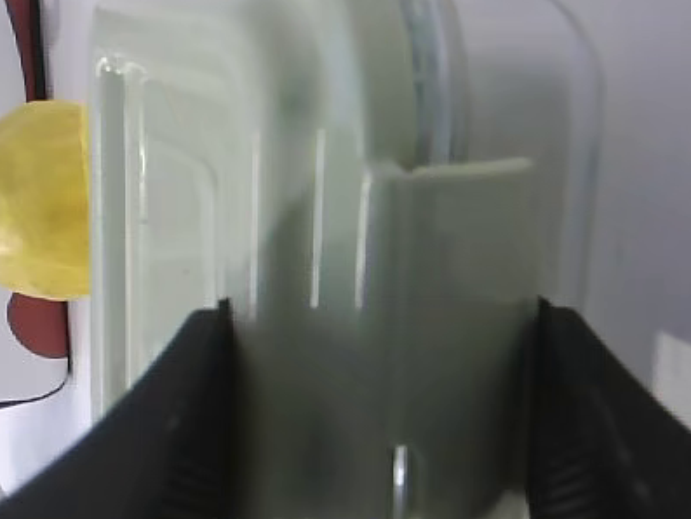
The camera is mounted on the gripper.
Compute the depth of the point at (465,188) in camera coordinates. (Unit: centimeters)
Somewhere near 8.9 centimeters.

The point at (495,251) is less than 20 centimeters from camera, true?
yes

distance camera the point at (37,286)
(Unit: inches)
It's roughly 12.1 inches from the lens.

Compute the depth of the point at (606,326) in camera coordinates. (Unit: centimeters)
About 14.3 centimeters.

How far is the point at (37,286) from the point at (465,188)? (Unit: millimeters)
Estimated: 251 millimeters.

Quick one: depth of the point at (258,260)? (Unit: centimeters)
That's 10.1 centimeters.

